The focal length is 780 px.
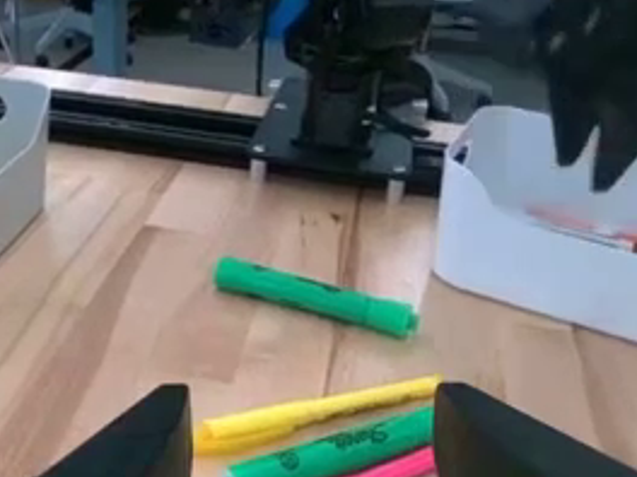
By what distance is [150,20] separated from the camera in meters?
2.830

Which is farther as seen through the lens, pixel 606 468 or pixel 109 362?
pixel 109 362

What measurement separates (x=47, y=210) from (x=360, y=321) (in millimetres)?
236

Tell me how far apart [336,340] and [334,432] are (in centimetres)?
7.5

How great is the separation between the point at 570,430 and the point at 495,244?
0.124 m

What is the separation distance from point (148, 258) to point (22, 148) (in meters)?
0.124

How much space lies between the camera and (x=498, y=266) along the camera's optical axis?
0.480 meters

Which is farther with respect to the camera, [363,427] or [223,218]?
[223,218]

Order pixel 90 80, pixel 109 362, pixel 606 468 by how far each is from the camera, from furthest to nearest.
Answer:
1. pixel 90 80
2. pixel 109 362
3. pixel 606 468

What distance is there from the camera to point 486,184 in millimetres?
603

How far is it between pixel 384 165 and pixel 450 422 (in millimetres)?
525

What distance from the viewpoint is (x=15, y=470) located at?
316 millimetres

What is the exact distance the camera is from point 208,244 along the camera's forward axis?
1.686 feet

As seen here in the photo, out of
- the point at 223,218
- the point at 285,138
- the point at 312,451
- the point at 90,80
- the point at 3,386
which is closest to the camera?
the point at 312,451

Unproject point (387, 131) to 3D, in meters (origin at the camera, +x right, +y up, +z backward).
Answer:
(0.056, 0.089, -0.674)

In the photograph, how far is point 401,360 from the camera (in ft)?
1.401

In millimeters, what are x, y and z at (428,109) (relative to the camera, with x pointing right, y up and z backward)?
(104, 125, -786)

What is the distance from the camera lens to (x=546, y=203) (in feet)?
1.965

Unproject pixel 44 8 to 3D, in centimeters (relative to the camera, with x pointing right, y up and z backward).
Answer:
(-109.5, 91.5, -307.9)

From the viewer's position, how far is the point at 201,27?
106.59 inches

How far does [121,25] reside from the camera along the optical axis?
2238mm

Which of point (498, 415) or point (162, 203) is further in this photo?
point (162, 203)

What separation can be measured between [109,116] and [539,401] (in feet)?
1.418
